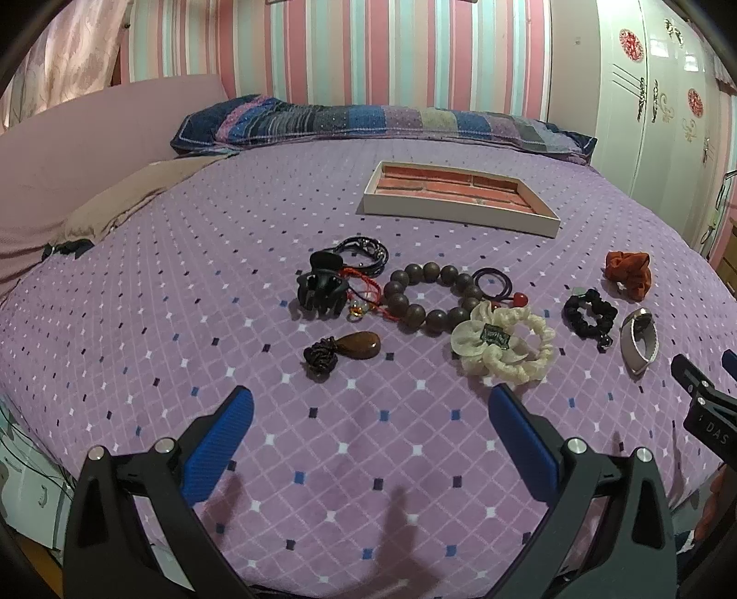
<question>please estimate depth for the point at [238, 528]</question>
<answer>13 cm.</answer>
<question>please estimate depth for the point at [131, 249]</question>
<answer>38 cm.</answer>
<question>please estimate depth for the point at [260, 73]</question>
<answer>135 cm.</answer>
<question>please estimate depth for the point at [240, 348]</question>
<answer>23 cm.</answer>
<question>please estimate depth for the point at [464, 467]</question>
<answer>16 cm.</answer>
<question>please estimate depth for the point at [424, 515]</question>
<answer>14 cm.</answer>
